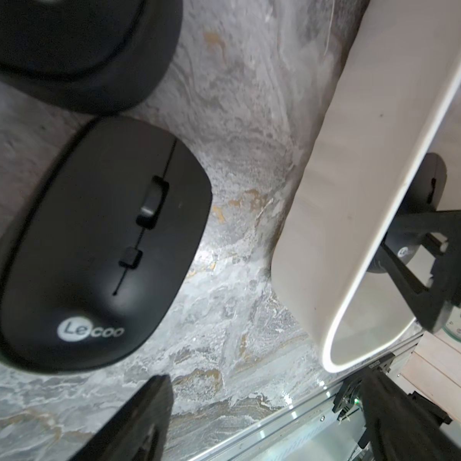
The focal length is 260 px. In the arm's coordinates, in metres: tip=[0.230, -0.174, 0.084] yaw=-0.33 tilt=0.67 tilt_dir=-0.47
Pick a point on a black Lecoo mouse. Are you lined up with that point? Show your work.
Black Lecoo mouse: at (96, 247)
Going straight down, the gripper lands at: (188, 277)
Error right in the picture ~ -0.034 m
Error up in the picture ~ 0.047 m
Picture right, in the arm's axes = (cos(yaw), sin(yaw)) = (cos(-0.33), sin(-0.33)) = (0.946, -0.324)
Picture up, in the arm's axes = (-sin(yaw), cos(yaw)) = (0.324, 0.946)
Move = error right * picture right + error up * picture up = -0.034 * (0.946, -0.324) + 0.047 * (0.324, 0.946) = (-0.017, 0.055) m
New position = tip + move = (0.230, -0.174) + (-0.017, 0.055) = (0.213, -0.119) m
Distance to move = sqrt((-0.017)**2 + 0.055**2) = 0.058 m
Lined up (within 0.02 m)? 0.058 >= 0.02, so no
